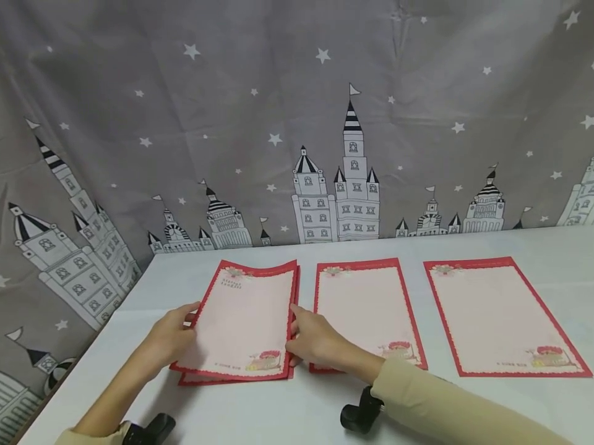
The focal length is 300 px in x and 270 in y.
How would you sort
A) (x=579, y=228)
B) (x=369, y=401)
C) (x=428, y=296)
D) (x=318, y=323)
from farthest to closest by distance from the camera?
1. (x=579, y=228)
2. (x=428, y=296)
3. (x=318, y=323)
4. (x=369, y=401)

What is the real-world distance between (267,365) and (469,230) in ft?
1.711

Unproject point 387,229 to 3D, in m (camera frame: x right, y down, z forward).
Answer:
(0.204, 0.019, 0.659)

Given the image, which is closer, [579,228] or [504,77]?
[504,77]

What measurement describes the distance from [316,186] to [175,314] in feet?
1.187

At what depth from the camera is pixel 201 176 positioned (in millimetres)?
625

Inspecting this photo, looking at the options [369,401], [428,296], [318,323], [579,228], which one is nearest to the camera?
[369,401]

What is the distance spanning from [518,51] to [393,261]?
438 mm

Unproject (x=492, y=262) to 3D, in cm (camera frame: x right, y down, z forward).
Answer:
(38.0, 8.8, 54.5)

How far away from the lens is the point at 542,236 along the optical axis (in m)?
0.583

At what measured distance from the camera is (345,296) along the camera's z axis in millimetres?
543

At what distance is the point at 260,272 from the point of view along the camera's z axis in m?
0.618

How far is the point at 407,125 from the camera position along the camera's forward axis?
50.8 centimetres

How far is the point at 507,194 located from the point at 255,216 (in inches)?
21.55

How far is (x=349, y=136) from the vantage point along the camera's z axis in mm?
559

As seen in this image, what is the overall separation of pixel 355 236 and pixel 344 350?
368 mm

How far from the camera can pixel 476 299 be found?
482 mm

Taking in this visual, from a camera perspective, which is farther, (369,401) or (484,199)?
(484,199)

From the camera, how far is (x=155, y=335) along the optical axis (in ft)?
1.292

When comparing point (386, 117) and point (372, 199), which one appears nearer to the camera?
point (386, 117)

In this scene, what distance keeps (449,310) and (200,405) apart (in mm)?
406

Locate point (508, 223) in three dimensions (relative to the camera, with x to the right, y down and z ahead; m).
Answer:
(0.466, 0.003, 0.616)

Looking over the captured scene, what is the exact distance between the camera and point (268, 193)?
0.653m
